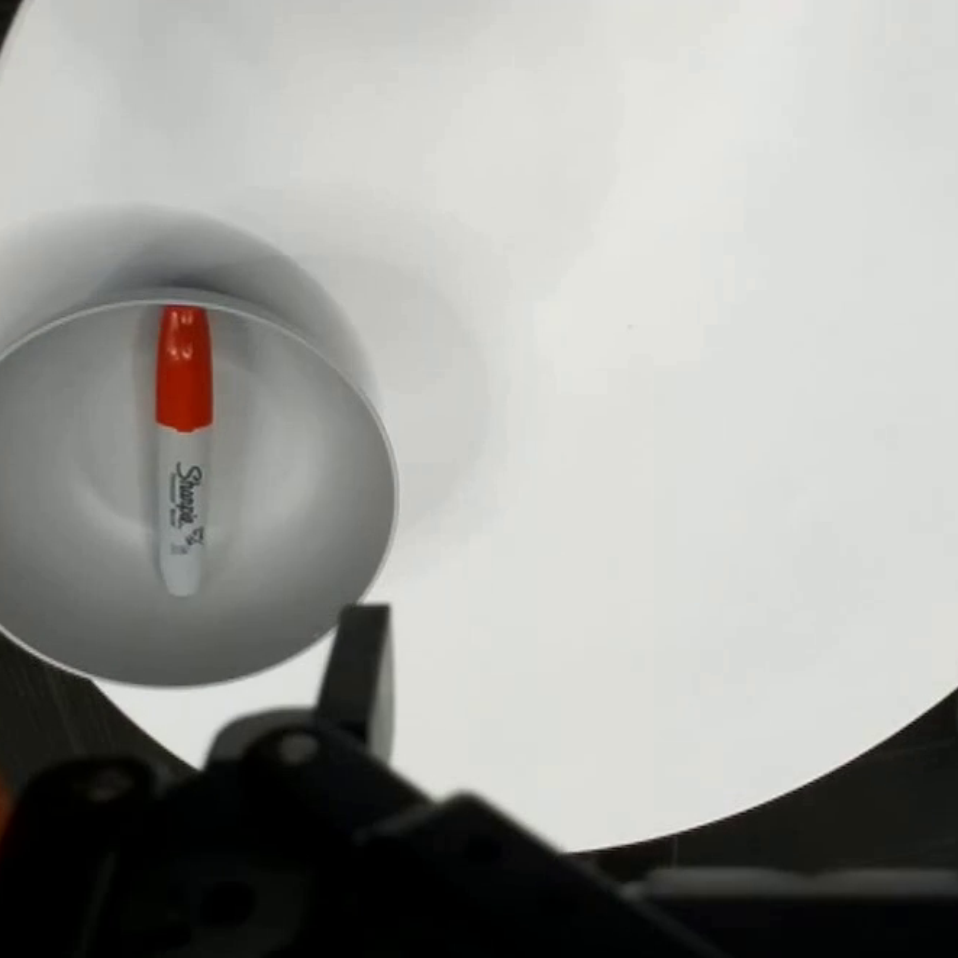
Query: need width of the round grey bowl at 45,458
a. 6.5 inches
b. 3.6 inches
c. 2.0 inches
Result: a
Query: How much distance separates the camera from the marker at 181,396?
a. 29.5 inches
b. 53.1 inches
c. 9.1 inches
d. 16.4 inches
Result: d
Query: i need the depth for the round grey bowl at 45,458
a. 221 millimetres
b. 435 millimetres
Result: b
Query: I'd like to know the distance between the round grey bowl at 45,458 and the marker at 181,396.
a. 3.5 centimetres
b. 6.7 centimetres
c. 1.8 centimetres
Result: b
